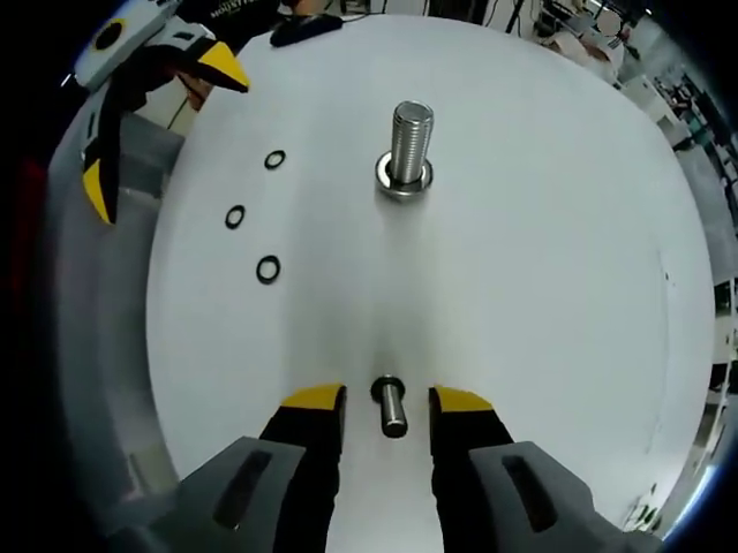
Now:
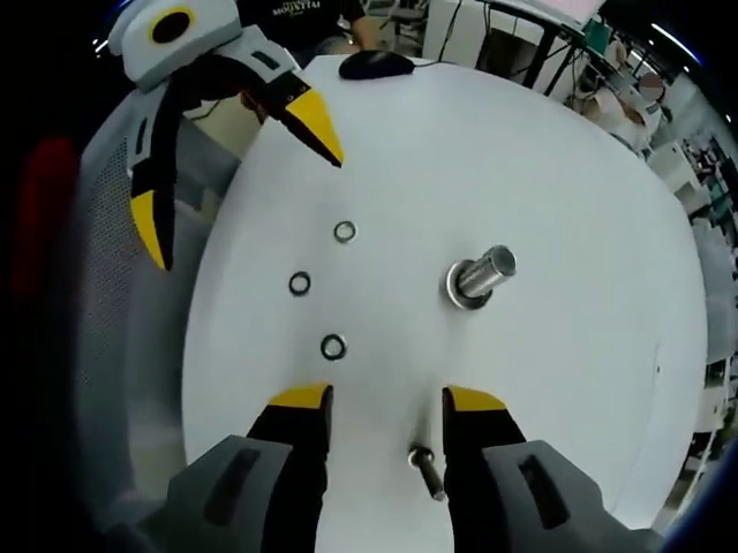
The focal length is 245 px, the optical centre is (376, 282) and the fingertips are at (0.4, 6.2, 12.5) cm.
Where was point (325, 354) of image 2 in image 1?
[261, 277]
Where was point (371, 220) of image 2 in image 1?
[300, 143]
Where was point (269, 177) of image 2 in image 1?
[209, 140]
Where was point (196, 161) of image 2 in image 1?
[148, 150]
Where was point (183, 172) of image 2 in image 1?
[134, 156]
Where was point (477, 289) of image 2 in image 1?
[410, 169]
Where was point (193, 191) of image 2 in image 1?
[147, 177]
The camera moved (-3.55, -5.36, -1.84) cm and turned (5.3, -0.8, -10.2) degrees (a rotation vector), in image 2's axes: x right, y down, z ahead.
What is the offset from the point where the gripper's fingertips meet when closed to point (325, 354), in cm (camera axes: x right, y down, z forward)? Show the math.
Same point in image 1: (261, 277)
Lens distortion: small
With the camera's turn undone = (261, 277) rotated by (-5.3, 0.8, 10.2) degrees = (266, 280)
Shift in y = 280 - 354 = -74 px
Pixels from centre = 280 - 282 = -2 px
Depth = (focal length * move down - pixels from centre * move ahead) / shift = (245 * (-5.36) - (-2) * (-1.84)) / (-74) = (-1313.2 - 3.68) / (-74) = -1316.88 / (-74) = 17.8 cm
Right of the camera ≈ -3.9 cm
Down from the camera ≈ 5.5 cm
Offset = (right, down, depth) - fingertips = (-3.9, 5.5, 17.8) - (0.4, 6.2, 12.5) = (-4.3, -0.7, 5.3) cm
Is that point where the fingertips would close? no
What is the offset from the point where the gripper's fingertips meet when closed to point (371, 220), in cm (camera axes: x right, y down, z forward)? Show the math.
Same point in image 1: (300, 143)
Lens distortion: too large to triangulate
Depth by eye ≈ 19.6 cm
Right of the camera = (x - centre x) * depth / focal length = (371 - 376) * 19.6 / 245 = -0.4 cm
Down from the camera = (y - centre y) * depth / focal length = (220 - 282) * 19.6 / 245 = -5.0 cm
Offset = (right, down, depth) - fingertips = (-0.4, -5.0, 19.6) - (0.4, 6.2, 12.5) = (-0.8, -11.2, 7.1) cm
Is that point where the fingertips would close? no
